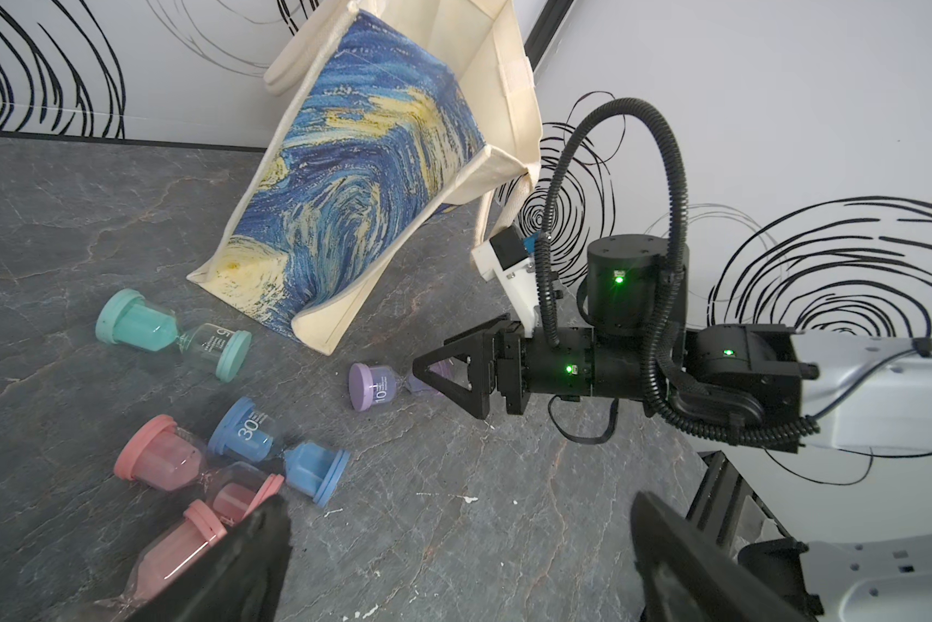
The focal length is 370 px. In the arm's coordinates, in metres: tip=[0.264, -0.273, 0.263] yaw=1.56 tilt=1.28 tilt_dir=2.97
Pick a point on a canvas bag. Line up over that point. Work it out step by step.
Canvas bag: at (409, 45)
Spot straight below the gripper: (285, 615)
Error right in the picture ≈ -0.046 m, ignoring height (the point only appears right of the landing spot because of the viewpoint)
Error up in the picture ≈ 0.227 m
Picture right, in the arm's axes = (cos(yaw), sin(yaw)) = (cos(1.56), sin(1.56)) = (0.011, 1.000)
Picture up, in the arm's axes = (-sin(yaw), cos(yaw)) = (-1.000, 0.011)
Move = error right × picture right + error up × picture up = -0.046 × (0.011, 1.000) + 0.227 × (-1.000, 0.011) = (-0.228, -0.044) m
New position = tip + move = (0.264, -0.273) + (-0.228, -0.044) = (0.036, -0.317) m
Length of the move = √((-0.228)² + (-0.044)²) = 0.232 m
Lined up already (within 0.02 m)? 0.232 ≥ 0.02, so no
